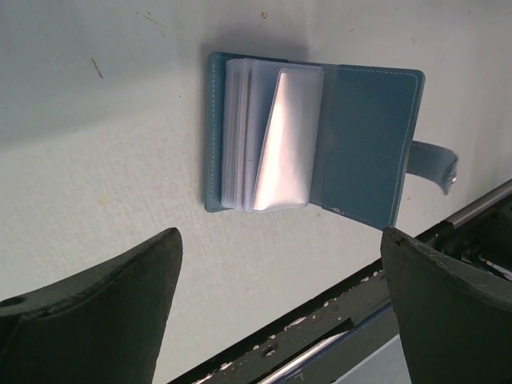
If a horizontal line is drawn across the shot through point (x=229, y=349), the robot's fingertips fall above it.
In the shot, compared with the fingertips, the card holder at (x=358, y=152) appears higher.
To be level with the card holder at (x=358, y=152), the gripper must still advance 8.1 centimetres.
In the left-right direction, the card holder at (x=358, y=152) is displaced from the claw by 5.0 centimetres to the right.
